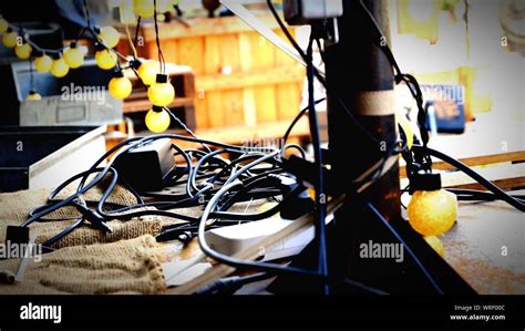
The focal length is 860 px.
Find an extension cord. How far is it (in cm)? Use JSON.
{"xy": [258, 234], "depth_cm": 97.3}
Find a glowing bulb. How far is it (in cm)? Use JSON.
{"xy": [431, 206], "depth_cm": 92.0}
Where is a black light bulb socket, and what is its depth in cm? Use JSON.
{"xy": [424, 182], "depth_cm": 92.4}
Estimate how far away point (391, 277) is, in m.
0.908
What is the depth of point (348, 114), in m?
0.915
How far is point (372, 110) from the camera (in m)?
0.920
